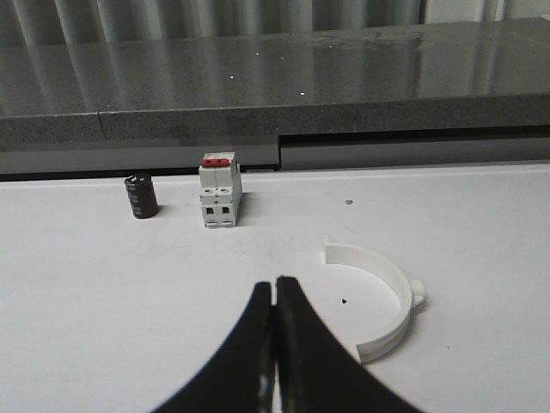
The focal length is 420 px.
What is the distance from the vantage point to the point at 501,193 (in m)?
0.499

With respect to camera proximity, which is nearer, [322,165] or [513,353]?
[513,353]

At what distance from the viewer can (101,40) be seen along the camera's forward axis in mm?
1063

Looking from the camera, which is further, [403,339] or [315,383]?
[403,339]

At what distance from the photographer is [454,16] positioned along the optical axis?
3.262ft

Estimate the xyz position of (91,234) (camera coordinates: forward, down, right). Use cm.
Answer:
(47.9, 4.3, -20.3)

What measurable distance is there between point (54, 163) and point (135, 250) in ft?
0.837

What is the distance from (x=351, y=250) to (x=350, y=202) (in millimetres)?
119

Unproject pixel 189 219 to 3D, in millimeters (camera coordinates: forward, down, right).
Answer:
(492, 27, -96)

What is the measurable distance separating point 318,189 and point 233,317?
0.230m

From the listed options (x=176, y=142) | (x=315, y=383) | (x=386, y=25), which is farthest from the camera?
(x=386, y=25)

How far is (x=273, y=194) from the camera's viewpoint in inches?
20.86

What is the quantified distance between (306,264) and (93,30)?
93.0 cm

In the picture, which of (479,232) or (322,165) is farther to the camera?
(322,165)

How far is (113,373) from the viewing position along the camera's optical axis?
0.311 m

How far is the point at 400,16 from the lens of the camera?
0.984 m

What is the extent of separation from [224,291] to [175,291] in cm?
4.5

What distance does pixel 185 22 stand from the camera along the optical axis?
103.4 cm

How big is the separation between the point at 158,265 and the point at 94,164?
254 millimetres

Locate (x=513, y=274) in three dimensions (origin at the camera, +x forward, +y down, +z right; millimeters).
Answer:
(378, 68, 213)

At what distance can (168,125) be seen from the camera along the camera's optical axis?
0.541 meters

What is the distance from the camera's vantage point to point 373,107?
51.6 centimetres

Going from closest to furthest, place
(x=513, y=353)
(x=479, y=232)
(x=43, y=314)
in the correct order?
(x=513, y=353)
(x=43, y=314)
(x=479, y=232)
